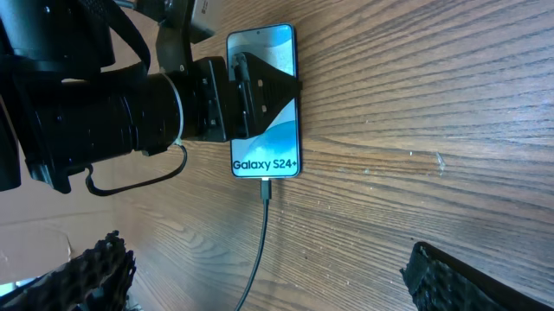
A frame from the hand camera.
- Who's farther from the camera here, the surface at (x=265, y=122) or the surface at (x=31, y=57)? Return JSON.
- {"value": "surface at (x=265, y=122)"}
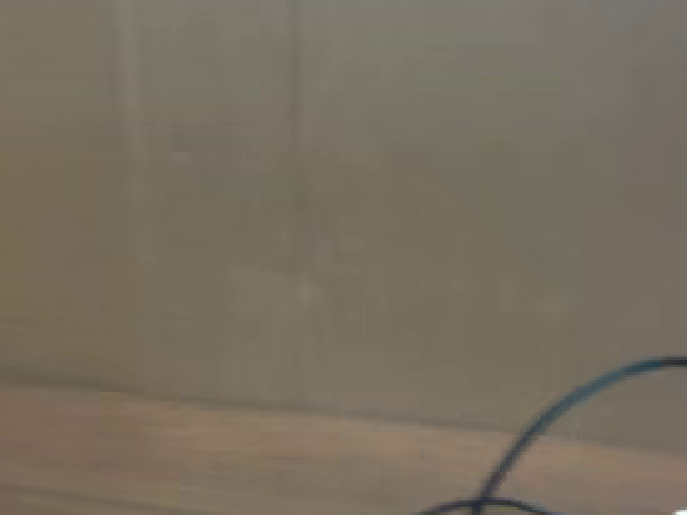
- Who's farther from the camera here, the surface at (x=650, y=166) or the surface at (x=186, y=366)? Return JSON.
- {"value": "surface at (x=186, y=366)"}
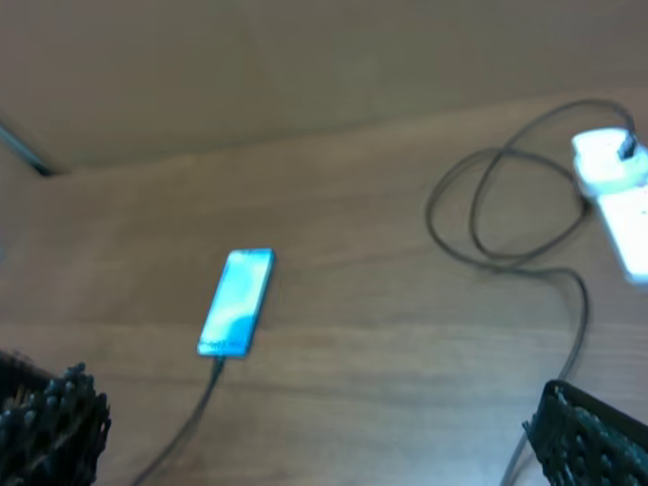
- Who's farther from the camera here, the surface at (x=355, y=396) or the surface at (x=105, y=101)? Return JSON.
- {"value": "surface at (x=105, y=101)"}
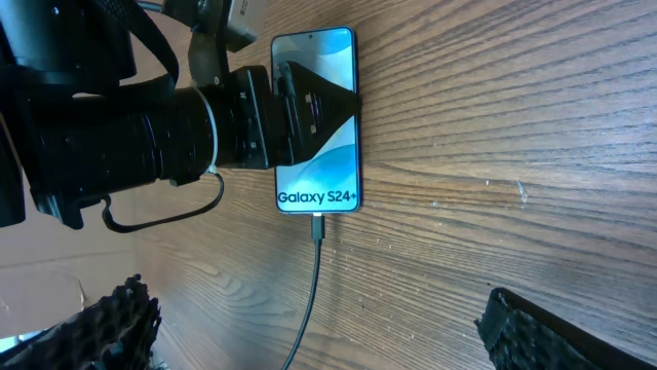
- Who's farther from the camera here, the surface at (x=442, y=249) or the surface at (x=42, y=21)? Return JSON.
- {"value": "surface at (x=442, y=249)"}
